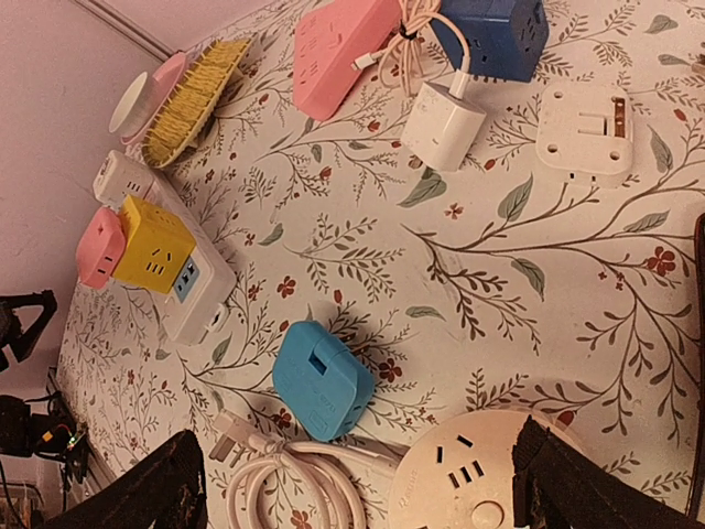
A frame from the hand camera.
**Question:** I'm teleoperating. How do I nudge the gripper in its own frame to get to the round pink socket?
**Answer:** 2.2 inches to the right, 2.4 inches down and 0.8 inches forward

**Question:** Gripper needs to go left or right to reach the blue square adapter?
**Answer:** Left

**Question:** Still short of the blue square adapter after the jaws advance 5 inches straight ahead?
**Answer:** No

